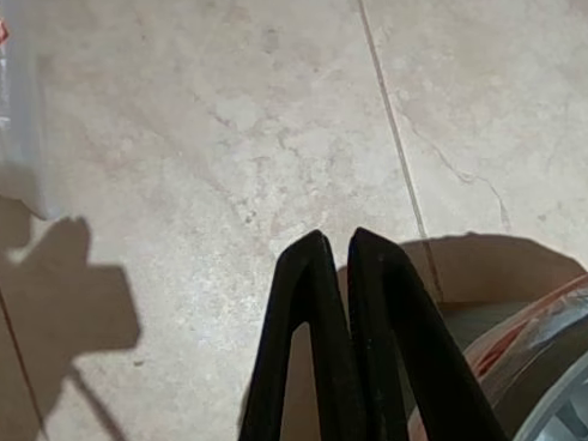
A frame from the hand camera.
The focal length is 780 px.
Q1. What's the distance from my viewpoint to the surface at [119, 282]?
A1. 54.0 cm

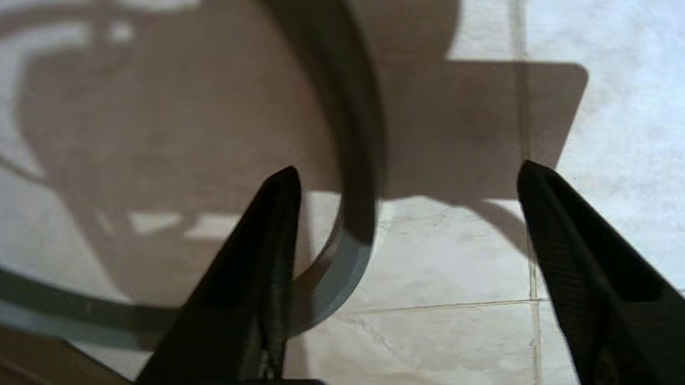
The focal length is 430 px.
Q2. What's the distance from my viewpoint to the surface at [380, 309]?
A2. 22.3 cm

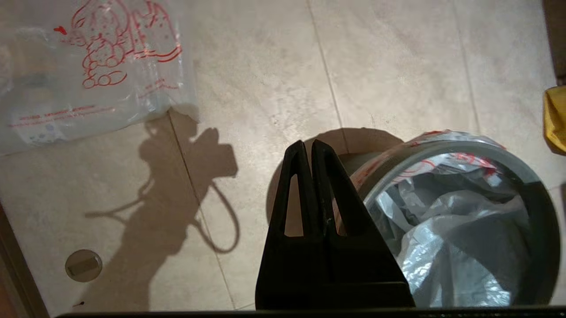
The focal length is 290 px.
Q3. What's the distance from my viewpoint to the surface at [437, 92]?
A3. 59.1 cm

